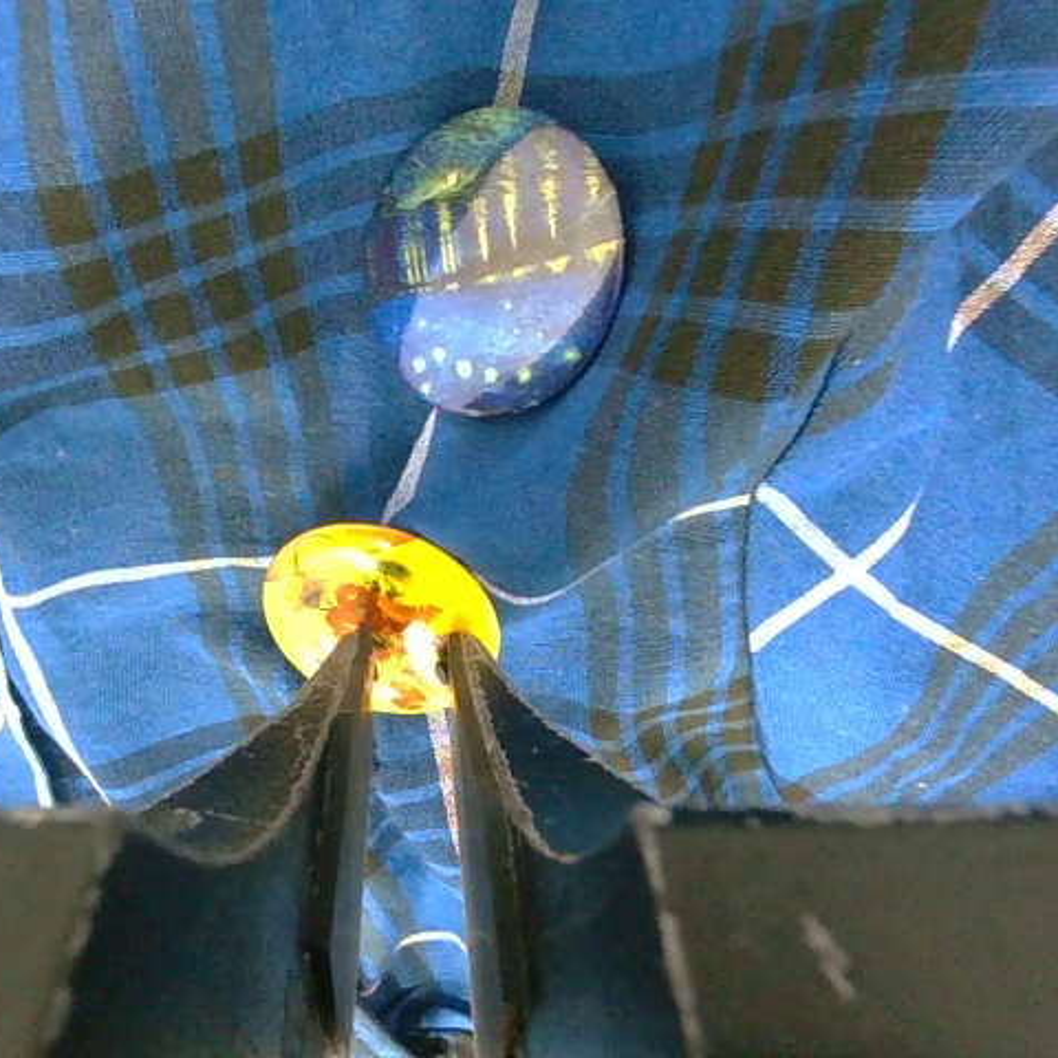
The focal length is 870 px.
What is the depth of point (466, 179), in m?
0.115
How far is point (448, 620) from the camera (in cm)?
14.2
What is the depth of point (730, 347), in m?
0.099
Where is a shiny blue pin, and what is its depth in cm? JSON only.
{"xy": [497, 225], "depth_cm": 11.5}
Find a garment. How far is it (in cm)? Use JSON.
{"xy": [805, 556], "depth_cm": 13.9}
